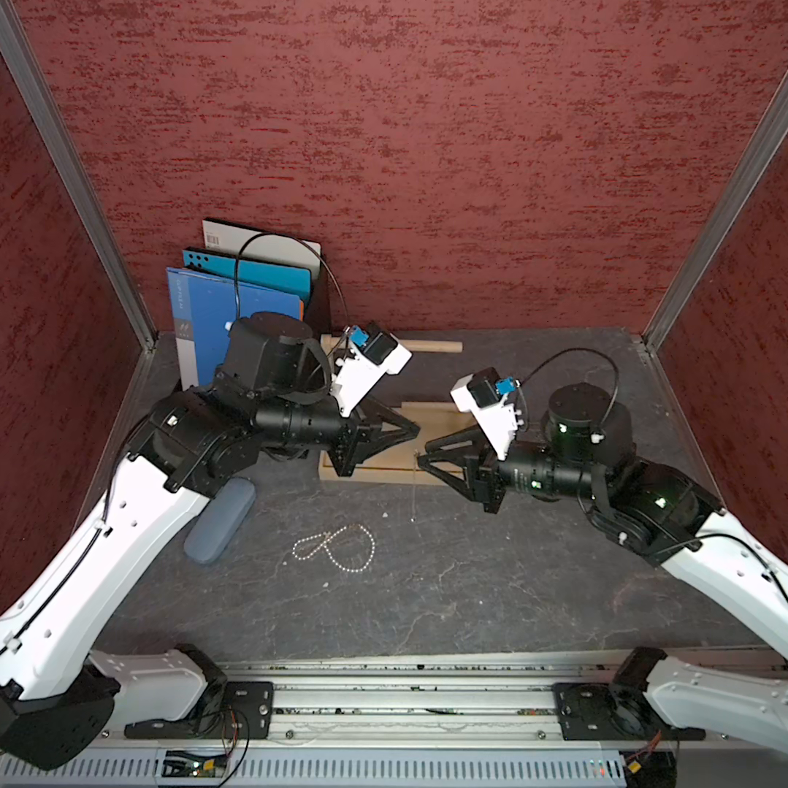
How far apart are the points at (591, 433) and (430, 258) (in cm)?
69.5
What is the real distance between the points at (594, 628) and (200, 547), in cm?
65.1
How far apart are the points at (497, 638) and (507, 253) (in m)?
0.725
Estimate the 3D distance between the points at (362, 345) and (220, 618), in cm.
57.6
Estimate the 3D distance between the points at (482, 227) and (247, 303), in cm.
48.6
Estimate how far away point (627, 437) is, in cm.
49.3
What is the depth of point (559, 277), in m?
1.141
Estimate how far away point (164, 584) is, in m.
0.869
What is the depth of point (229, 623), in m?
0.835
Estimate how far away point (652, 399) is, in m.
1.145
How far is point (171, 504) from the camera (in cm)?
40.8
